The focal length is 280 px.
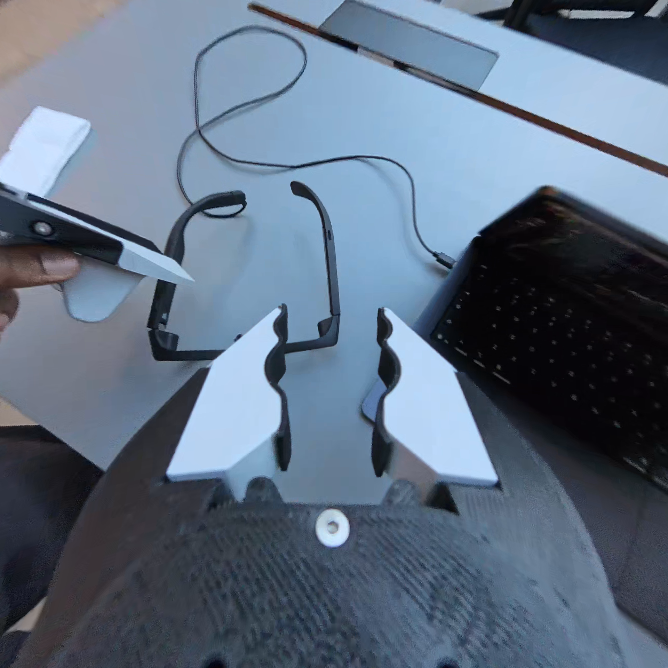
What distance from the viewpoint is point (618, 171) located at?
351 mm

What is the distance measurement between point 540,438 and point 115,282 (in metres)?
0.344

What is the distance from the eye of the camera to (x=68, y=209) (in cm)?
18.8

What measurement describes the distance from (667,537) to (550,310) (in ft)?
0.634

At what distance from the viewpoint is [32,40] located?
5.031ft

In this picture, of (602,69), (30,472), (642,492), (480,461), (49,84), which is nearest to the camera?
(480,461)

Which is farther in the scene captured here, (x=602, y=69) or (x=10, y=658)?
(x=602, y=69)

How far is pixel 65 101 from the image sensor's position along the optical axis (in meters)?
0.364

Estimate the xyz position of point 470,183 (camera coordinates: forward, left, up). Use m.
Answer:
(0.340, -0.166, 0.182)

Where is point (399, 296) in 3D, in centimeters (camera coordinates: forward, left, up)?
(28.9, -6.7, 3.9)

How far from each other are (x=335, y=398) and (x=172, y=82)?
476mm

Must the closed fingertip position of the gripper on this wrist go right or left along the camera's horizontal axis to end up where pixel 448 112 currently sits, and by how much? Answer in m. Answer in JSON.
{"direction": "right", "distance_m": 0.155}

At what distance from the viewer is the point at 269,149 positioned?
0.348 metres

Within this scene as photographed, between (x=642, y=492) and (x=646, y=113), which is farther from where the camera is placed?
(x=646, y=113)

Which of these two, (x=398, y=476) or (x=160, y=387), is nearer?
(x=398, y=476)

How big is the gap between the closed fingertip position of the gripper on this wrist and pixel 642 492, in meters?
0.295

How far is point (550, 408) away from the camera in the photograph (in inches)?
9.62

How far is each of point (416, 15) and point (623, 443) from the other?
2.120 feet

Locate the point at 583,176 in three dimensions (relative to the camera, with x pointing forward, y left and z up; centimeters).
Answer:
(34.7, -31.0, 19.5)

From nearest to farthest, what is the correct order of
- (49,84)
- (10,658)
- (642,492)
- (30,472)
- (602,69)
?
(10,658), (642,492), (30,472), (49,84), (602,69)

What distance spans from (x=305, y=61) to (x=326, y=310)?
38.9 cm

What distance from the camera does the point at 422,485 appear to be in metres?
0.066

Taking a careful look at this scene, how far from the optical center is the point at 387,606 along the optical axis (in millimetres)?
41

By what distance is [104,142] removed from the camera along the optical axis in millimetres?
344

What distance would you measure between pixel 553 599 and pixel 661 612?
0.993 ft

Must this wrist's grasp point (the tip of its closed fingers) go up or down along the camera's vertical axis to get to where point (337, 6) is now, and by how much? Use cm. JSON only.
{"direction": "up", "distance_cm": 51.2}

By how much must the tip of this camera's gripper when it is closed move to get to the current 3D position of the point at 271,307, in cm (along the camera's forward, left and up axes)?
(12.8, 6.2, 1.2)
